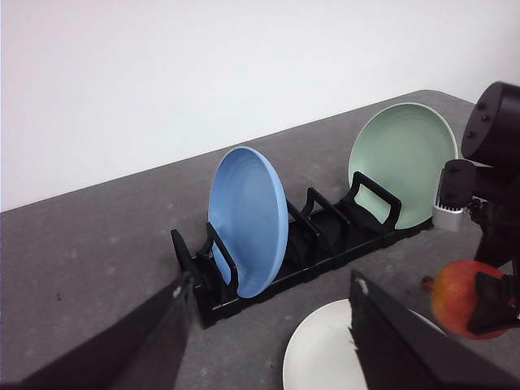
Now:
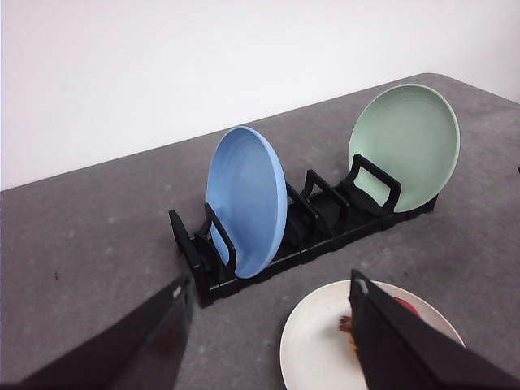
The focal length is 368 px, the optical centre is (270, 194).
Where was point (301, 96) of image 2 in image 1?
[301, 114]
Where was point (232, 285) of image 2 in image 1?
[234, 305]
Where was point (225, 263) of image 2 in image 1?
[227, 283]
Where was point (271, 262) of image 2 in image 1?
[273, 281]
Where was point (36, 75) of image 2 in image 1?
[40, 97]
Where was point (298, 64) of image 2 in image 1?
[297, 84]
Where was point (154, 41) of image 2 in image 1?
[157, 64]
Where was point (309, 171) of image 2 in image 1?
[309, 189]
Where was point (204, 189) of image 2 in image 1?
[205, 208]
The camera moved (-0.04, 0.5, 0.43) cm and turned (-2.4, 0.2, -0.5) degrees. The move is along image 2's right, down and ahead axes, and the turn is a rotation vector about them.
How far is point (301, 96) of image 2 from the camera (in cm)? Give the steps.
Same point in image 1: (301, 114)
Lens distortion: small
Without the rotation = (301, 114) rotated by (2.4, -0.2, 0.5) degrees = (301, 98)
Disparity in y = 98 - 96 = 2 px, too small to triangulate
Depth by eye: about 91.7 cm
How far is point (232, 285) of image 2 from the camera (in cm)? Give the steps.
Same point in image 1: (234, 305)
Lens distortion: small
Without the rotation = (234, 305) rotated by (2.4, -0.2, 0.5) degrees = (232, 288)
Disparity in y = 288 - 285 = 3 px, too small to triangulate
Depth by eye: about 48.6 cm
